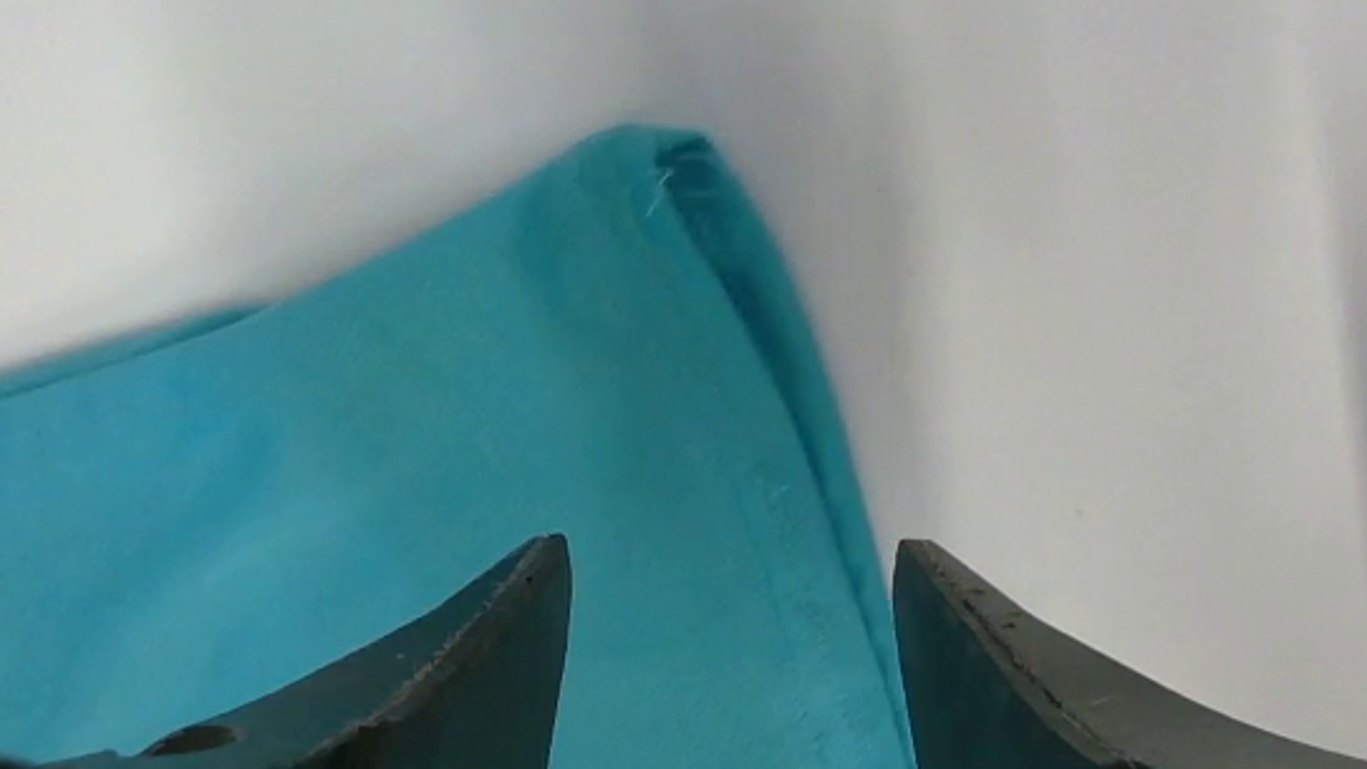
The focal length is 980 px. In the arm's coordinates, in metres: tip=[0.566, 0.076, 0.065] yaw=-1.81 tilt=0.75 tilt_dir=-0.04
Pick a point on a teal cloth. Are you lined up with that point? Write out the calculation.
Teal cloth: at (180, 515)
Spot straight below the gripper: (782, 476)
Gap right in the image ≈ -0.138 m
Gap up in the image ≈ -0.011 m
Image right, in the arm's axes = (cos(yaw), sin(yaw)) = (cos(-1.81), sin(-1.81)) = (-0.237, -0.972)
Image up, in the arm's axes = (-sin(yaw), cos(yaw)) = (0.972, -0.237)
Move = gap right * image right + gap up * image up = -0.138 * (-0.237, -0.972) + (-0.011) * (0.972, -0.237) = (0.022, 0.137) m
New position = tip + move = (0.566, 0.076) + (0.022, 0.137) = (0.588, 0.213) m
Length of the move = sqrt(0.022^2 + 0.137^2) = 0.139 m
Lined up (within 0.02 m)? 0.139 >= 0.02, so no
